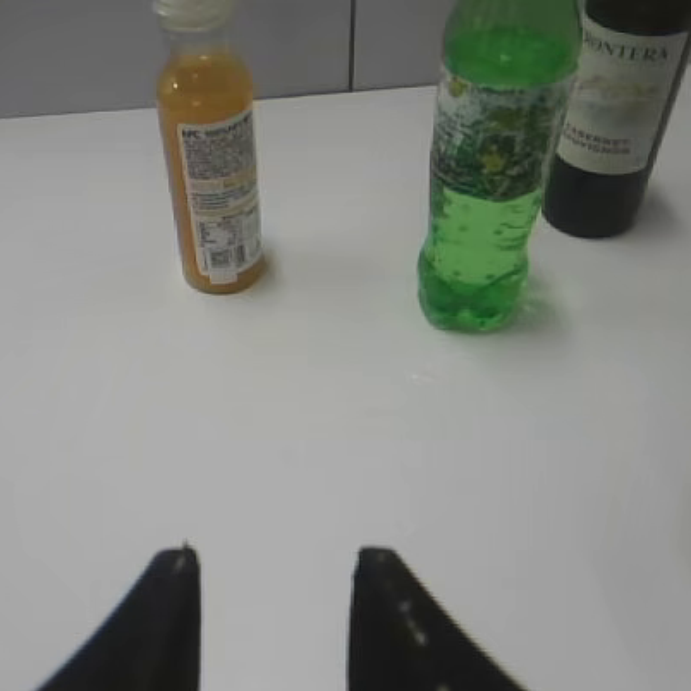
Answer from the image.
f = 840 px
Were this image turned on its side counterclockwise, would the juice bottle near <214, 155> be shown below or above the sprite?
Answer:
below
If you average the pixel positions of the juice bottle near <214, 155> and the sprite, is the result to the left or right of the sprite?
Answer:
left
